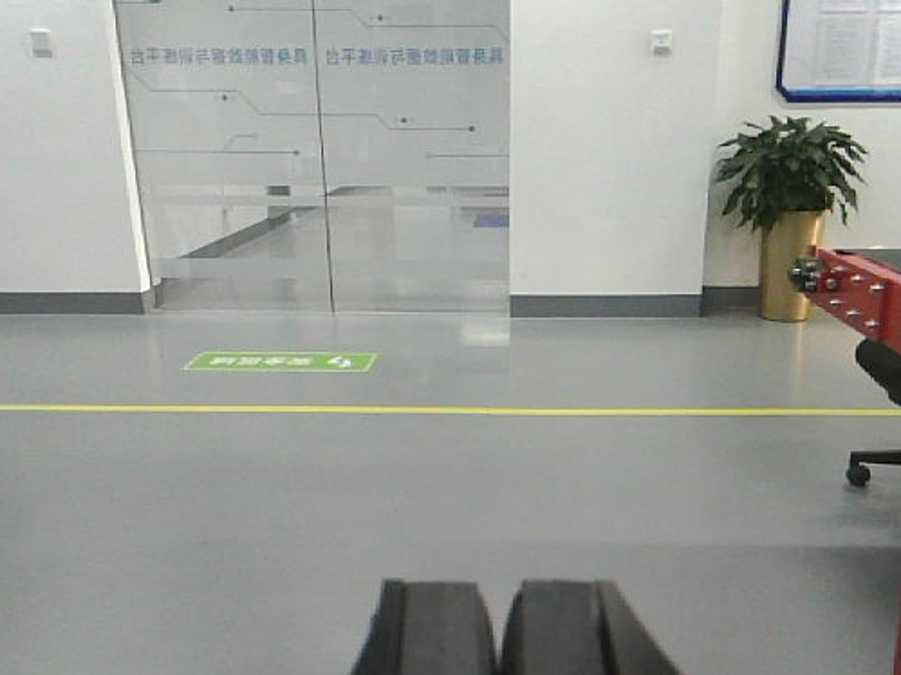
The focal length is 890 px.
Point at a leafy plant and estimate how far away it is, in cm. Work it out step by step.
Position in the image: (793, 163)
Edge pixels: (788, 210), (793, 118)
Size in the image = √((793 − 788)² + (210 − 118)²) = 92 px
True size ≈ 42.9 cm
Distance = focal length × true size ÷ size in the image = 890 × 42.9 ÷ 92 = 415.0 cm
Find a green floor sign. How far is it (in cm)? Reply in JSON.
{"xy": [271, 361], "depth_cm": 365.8}
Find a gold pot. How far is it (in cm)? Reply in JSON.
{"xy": [797, 230], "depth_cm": 418.1}
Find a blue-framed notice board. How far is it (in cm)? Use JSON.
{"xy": [845, 49], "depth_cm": 423.1}
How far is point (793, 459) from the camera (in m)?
2.643
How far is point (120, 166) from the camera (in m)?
4.238
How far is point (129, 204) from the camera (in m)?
4.286
